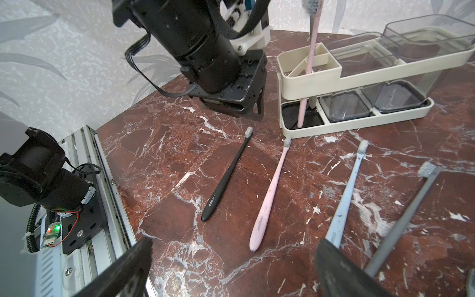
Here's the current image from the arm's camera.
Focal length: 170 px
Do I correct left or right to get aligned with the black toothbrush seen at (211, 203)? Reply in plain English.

To bring the tool in line with the black toothbrush seen at (211, 203), nudge it left.

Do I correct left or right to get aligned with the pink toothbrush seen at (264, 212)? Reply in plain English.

To bring the tool in line with the pink toothbrush seen at (264, 212), nudge it right.

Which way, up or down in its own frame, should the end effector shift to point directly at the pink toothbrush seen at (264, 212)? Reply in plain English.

To aim directly at the pink toothbrush seen at (264, 212), the end effector must shift, in its own frame, down.

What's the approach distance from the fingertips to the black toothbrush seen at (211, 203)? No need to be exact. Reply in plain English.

To be level with the black toothbrush seen at (211, 203), the gripper must still advance 14 centimeters.

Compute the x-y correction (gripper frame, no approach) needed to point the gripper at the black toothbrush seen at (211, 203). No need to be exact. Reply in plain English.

To line the gripper up with the black toothbrush seen at (211, 203) in its own frame, it should move 3 centimeters to the left and 10 centimeters down.

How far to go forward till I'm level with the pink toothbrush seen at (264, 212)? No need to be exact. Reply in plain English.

The remaining forward travel before the fingers are even with the pink toothbrush seen at (264, 212) is 11 centimeters.

